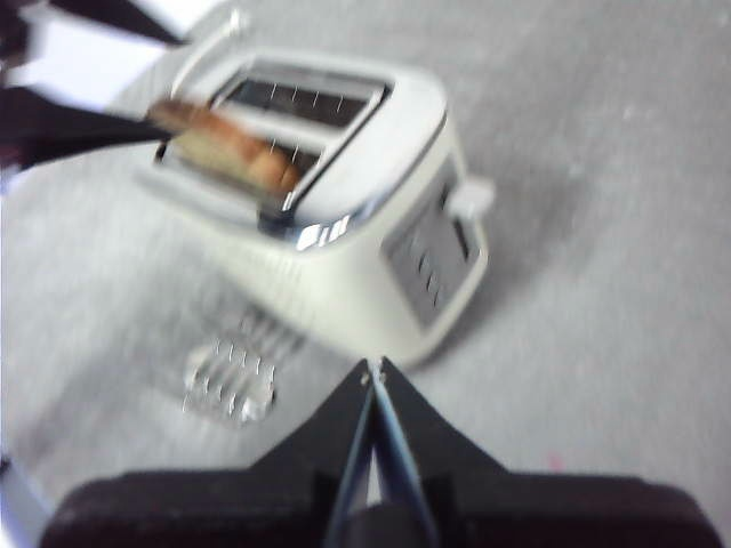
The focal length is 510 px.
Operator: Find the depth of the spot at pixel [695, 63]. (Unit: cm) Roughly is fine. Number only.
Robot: 51
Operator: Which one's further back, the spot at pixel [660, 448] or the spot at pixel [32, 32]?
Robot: spot at pixel [660, 448]
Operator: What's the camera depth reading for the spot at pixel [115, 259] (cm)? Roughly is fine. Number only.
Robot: 64
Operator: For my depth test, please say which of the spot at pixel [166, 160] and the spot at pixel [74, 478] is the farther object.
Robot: spot at pixel [74, 478]
